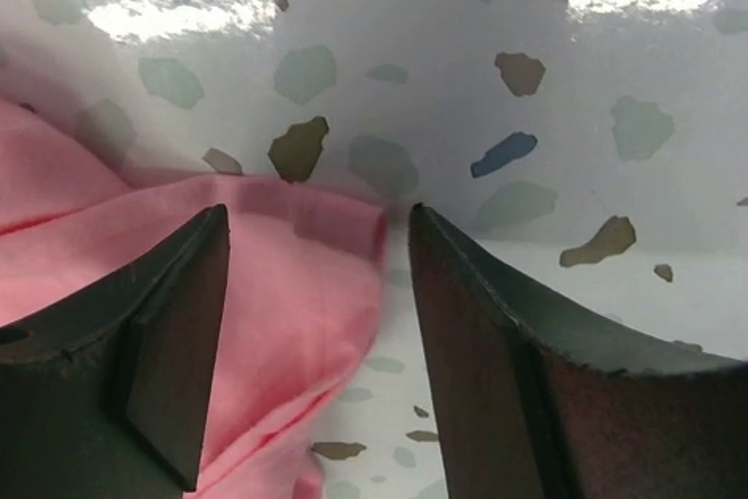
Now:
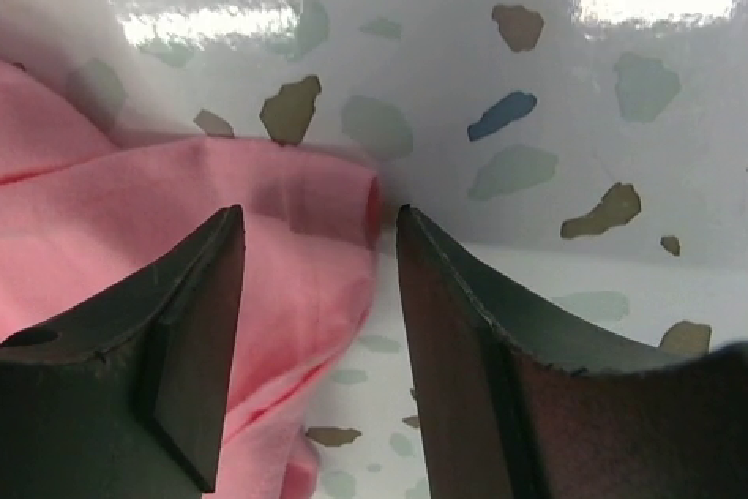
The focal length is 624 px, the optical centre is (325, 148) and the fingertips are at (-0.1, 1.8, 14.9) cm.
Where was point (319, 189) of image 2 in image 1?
[327, 223]
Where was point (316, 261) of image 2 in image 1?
[324, 291]
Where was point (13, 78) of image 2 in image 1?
[24, 123]
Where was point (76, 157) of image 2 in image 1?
[89, 200]
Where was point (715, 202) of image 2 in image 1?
[706, 234]
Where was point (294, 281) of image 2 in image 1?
[302, 310]
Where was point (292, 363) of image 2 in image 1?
[301, 389]
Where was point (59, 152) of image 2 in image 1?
[72, 196]
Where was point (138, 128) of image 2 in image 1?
[147, 166]
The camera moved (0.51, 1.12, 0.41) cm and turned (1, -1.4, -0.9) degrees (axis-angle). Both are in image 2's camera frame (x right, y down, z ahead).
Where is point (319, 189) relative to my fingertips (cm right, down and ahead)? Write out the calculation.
In image 1: (327, 223)
Lens distortion: small
With the camera's turn undone = (327, 223) rotated by (-1, 1.4, 0.9) degrees = (341, 234)
Disparity in y = 234 − 189 = 45 px
Pixels from centre = 234 − 148 = 86 px
Depth = (focal length × move down − pixels from centre × move ahead) / disparity = (624 × 1.12 − 86 × 0.41) / 45 = (698.88 − 35.26) / 45 = 663.62 / 45 = 14.7 cm
Right of the camera = (x − centre x) × depth / focal length = (319 − 325) × 14.7 / 624 = -0.1 cm
Down from the camera = (y − centre y) × depth / focal length = (189 − 148) × 14.7 / 624 = 1.0 cm
Offset = (right, down, depth) − fingertips = (-0.1, 1.0, 14.7) − (-0.1, 1.8, 14.9) = (0.0, -0.8, -0.2) cm
Would the fingertips close on that exact spot? maybe
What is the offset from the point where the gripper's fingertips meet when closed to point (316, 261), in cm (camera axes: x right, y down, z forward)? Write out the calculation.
In image 1: (324, 291)
Lens distortion: small
With the camera's turn undone = (324, 291) rotated by (-1, 1.4, 0.9) degrees = (337, 303)
Disparity in y = 303 − 261 = 42 px
Pixels from centre = 303 − 148 = 155 px
Depth = (focal length × move down − pixels from centre × move ahead) / disparity = (624 × 1.12 − 155 × 0.41) / 42 = (698.88 − 63.55) / 42 = 635.33 / 42 = 15.1 cm
Right of the camera = (x − centre x) × depth / focal length = (316 − 325) × 15.1 / 624 = -0.2 cm
Down from the camera = (y − centre y) × depth / focal length = (261 − 148) × 15.1 / 624 = 2.7 cm
Offset = (right, down, depth) − fingertips = (-0.2, 2.7, 15.1) − (-0.1, 1.8, 14.9) = (-0.1, 0.9, 0.2) cm
Would the fingertips close on that exact spot? yes
